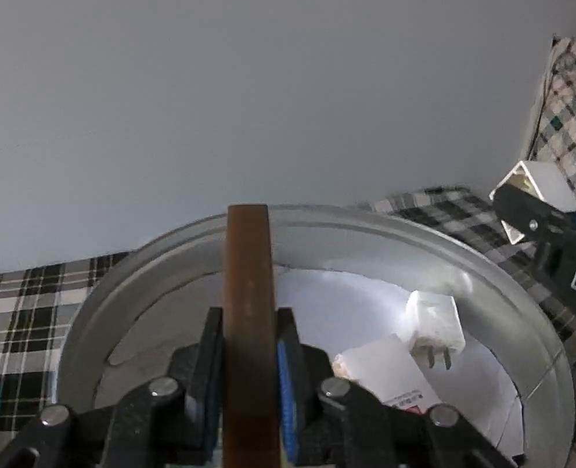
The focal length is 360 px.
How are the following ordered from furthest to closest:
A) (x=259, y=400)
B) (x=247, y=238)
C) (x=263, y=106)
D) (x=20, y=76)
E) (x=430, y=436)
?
(x=263, y=106), (x=20, y=76), (x=247, y=238), (x=259, y=400), (x=430, y=436)

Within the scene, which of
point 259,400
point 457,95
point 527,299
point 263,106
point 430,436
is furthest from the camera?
point 457,95

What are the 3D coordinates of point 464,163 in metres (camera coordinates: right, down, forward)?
(0.264, -0.102, 0.473)

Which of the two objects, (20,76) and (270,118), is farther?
(270,118)

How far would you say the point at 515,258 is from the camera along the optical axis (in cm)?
33.0

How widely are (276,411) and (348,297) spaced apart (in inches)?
6.71

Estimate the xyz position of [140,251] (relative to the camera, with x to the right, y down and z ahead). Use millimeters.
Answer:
(-92, 11, 207)

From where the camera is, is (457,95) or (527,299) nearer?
(527,299)

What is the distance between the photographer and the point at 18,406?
15.0 centimetres

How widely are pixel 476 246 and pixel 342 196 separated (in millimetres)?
164

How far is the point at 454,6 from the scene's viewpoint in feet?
1.102

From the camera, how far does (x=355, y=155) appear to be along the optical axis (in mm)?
384

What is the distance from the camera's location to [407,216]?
1.310 ft

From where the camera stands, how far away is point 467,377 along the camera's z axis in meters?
0.188

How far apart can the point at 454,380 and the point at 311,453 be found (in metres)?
0.155

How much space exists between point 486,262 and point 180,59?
10.97 inches

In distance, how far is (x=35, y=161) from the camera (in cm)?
24.2

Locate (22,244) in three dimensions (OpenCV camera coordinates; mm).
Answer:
(-251, 11, 268)

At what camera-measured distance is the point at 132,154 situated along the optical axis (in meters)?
0.281

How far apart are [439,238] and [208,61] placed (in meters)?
0.232

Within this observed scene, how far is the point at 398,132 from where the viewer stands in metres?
0.392

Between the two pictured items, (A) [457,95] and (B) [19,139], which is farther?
(A) [457,95]

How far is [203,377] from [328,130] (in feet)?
1.010
